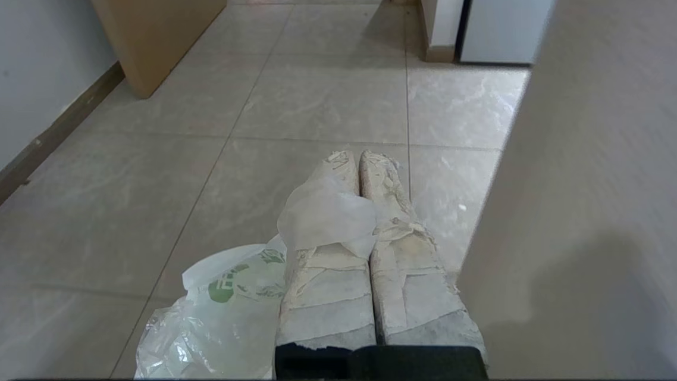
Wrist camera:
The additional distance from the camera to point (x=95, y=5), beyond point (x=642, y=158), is 39.3 inches.
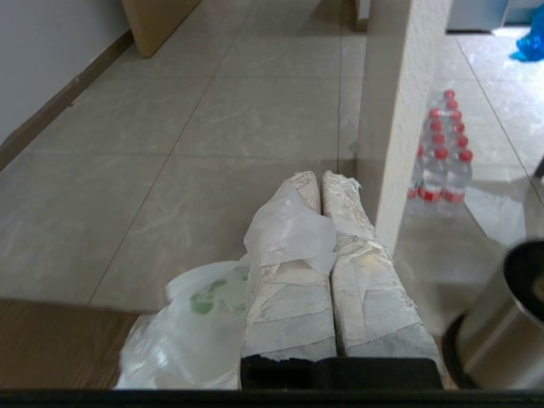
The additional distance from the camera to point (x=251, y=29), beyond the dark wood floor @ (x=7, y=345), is 51.8 inches.
